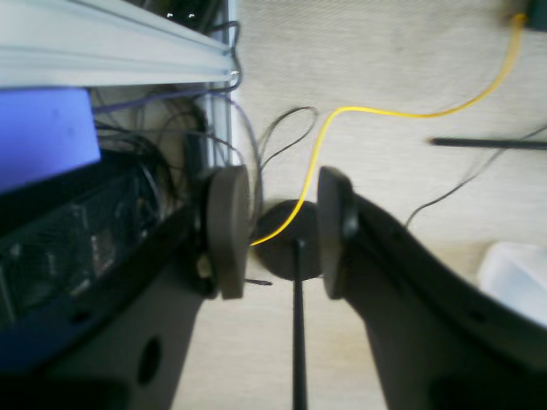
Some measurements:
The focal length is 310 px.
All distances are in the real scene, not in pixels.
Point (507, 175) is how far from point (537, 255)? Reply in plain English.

Going straight from point (537, 255) to point (507, 175) covers 21.1 cm.

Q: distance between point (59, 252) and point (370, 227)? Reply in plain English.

Straight-line distance, point (59, 252) to point (370, 227): 53.3 cm.

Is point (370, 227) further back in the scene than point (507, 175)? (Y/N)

N

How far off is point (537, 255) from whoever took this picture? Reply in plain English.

From where the picture was taken, point (537, 255) is about 71.9 cm away.

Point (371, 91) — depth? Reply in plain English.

The scene depth at point (371, 91) is 64.2 cm.

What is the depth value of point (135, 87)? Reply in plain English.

The scene depth at point (135, 87) is 66.1 cm.

